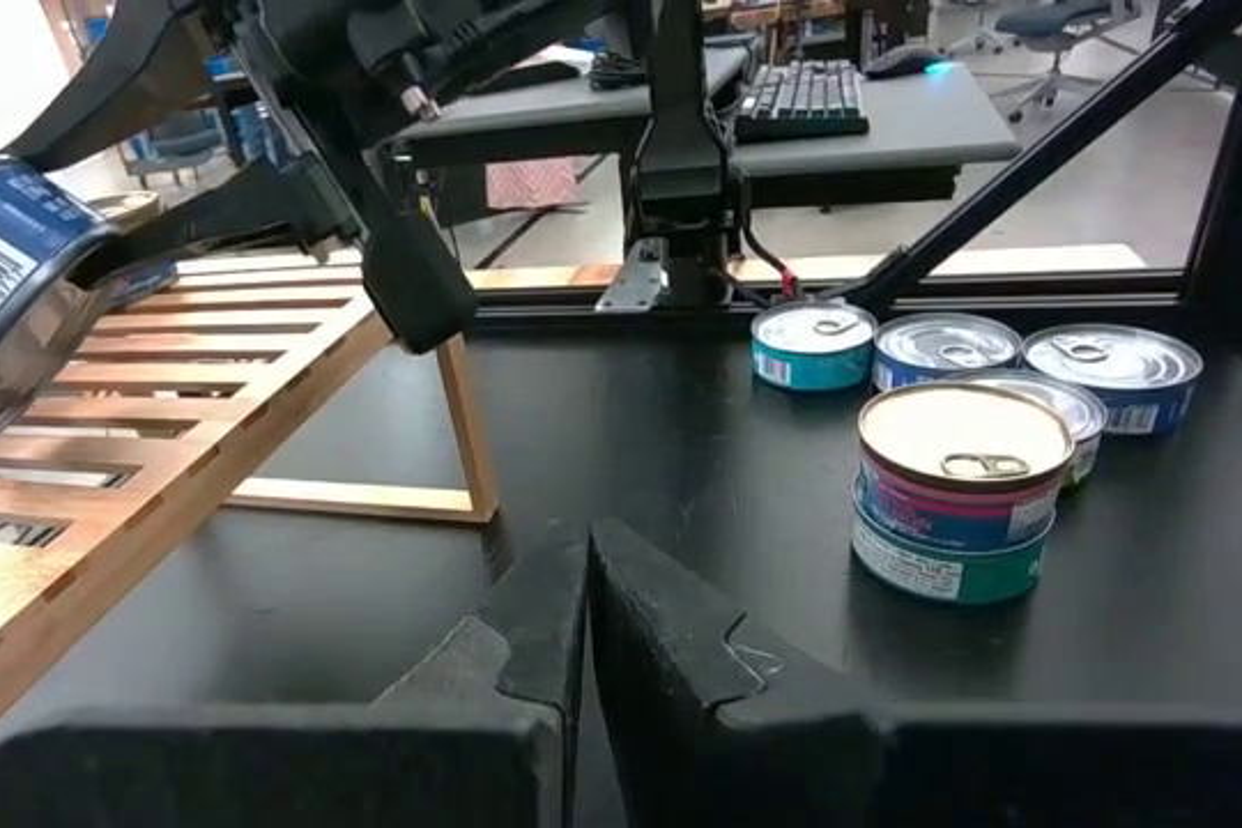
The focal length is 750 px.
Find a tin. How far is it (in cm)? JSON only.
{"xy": [932, 346], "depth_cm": 49.0}
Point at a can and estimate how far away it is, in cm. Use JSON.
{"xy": [1132, 364], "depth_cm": 43.1}
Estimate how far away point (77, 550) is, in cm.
19.2
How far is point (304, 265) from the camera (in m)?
0.40
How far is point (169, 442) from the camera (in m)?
0.24
